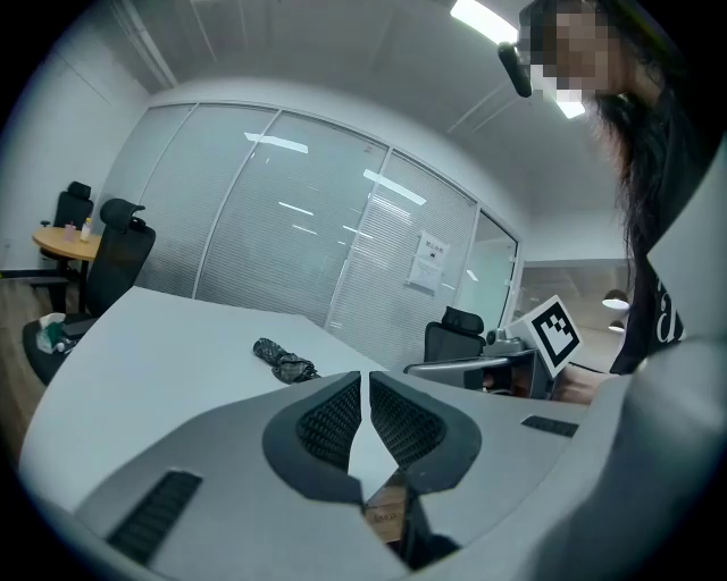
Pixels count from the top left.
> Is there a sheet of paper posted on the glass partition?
Yes, a sheet of paper is posted on the glass partition.
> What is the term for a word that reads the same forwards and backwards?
Such a word is called a palindrome.
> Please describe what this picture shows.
The picture shows a fisheye view of an office in which a gripper is held over a white table bearing a dark, crumpled-looking object, with chairs and a person nearby.
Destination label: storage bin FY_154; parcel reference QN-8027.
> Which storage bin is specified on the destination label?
The specified storage bin is FY_154.
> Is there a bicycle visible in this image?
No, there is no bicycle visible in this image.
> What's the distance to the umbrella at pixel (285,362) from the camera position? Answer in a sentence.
I'd say 42.8 cm.
